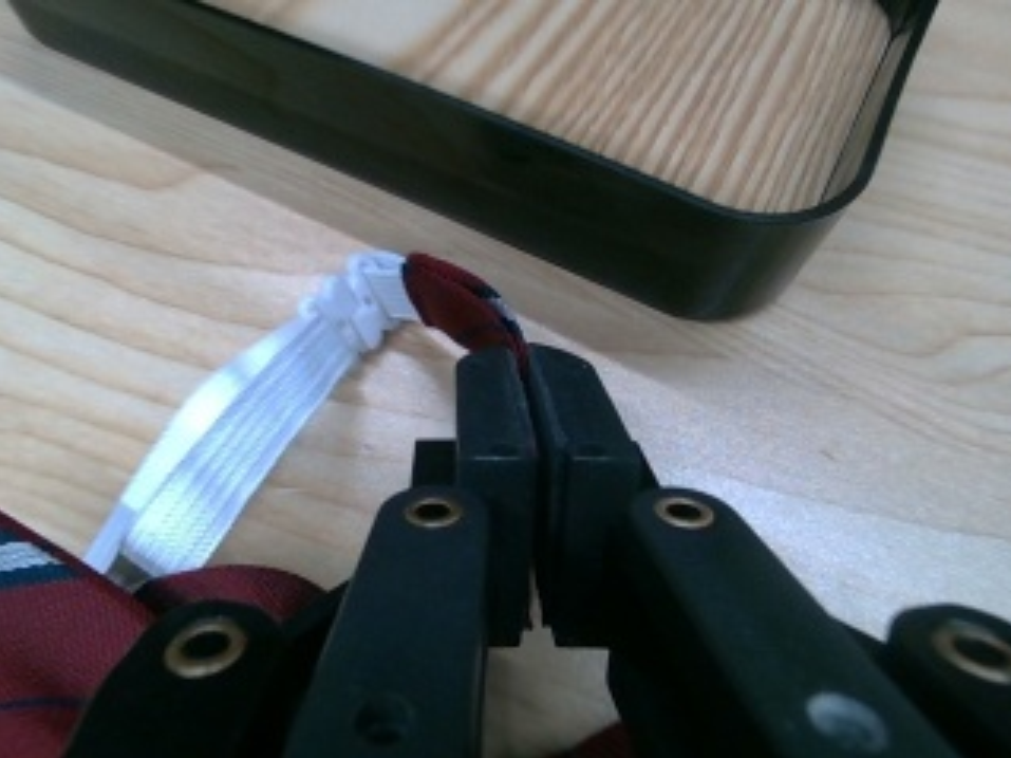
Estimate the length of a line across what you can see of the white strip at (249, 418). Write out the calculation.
Real size ≈ 6.0 cm
Endpoints: (114, 576), (389, 255)
Size in pixels = √((389 - 114)² + (576 - 255)²) = 423 px
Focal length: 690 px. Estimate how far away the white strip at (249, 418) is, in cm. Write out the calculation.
Distance from the camera = focal length × real size / size in pixels = 690 × 6.0 / 423 = 9.8 cm
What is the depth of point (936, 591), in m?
0.105
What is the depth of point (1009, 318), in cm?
12.5
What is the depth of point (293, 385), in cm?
11.1
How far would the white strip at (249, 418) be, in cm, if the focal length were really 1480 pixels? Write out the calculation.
Distance from the camera = focal length × real size / size in pixels = 1480 × 6.0 / 423 = 21.0 cm
